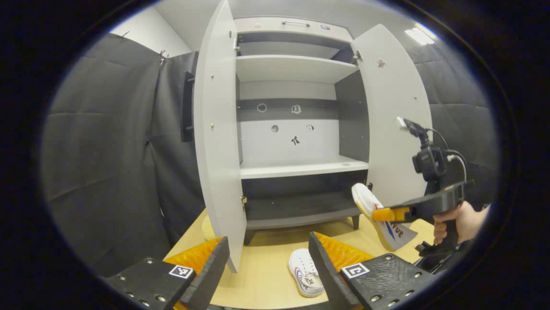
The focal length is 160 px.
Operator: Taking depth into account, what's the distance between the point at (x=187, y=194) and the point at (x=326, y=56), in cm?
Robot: Roughly 122.6 centimetres.
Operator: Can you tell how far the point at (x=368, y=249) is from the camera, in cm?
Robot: Roughly 37.8 centimetres.
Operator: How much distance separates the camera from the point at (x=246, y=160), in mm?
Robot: Roughly 694 millimetres.
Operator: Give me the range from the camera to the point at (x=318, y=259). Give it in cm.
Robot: Roughly 9.7 centimetres.
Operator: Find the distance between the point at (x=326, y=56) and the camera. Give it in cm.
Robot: Roughly 62.3 centimetres.
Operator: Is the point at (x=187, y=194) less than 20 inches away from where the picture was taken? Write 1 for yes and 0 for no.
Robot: 0
